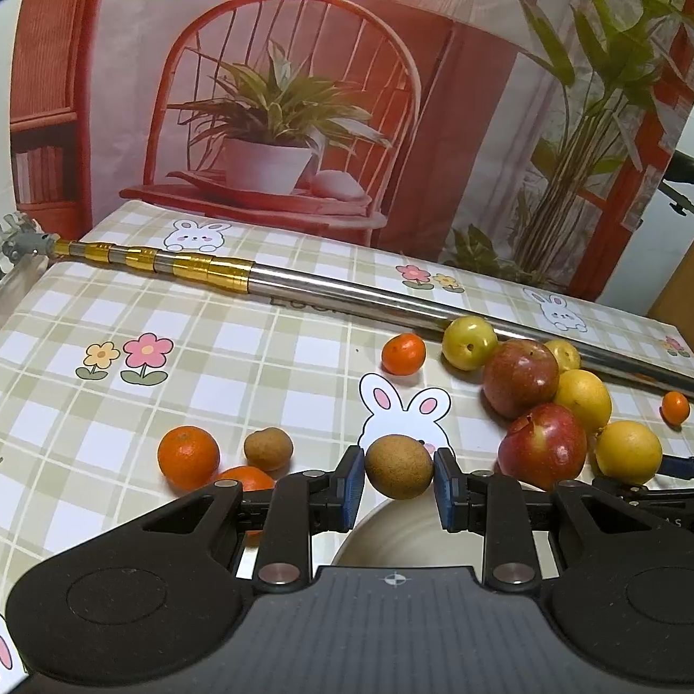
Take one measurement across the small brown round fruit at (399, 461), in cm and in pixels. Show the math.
True size ≈ 2.5 cm
Endpoints: (399, 434), (399, 499)
Apparent size = 499 − 434 = 65 px
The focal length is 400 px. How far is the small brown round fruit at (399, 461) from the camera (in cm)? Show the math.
Depth = focal length × true size / apparent size = 400 × 2.5 / 65 = 15.4 cm
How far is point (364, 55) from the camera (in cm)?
44.8
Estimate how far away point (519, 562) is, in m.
0.063
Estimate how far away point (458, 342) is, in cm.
33.5
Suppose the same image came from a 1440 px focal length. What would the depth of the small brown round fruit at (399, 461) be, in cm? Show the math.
Depth = focal length × true size / apparent size = 1440 × 2.5 / 65 = 55.4 cm
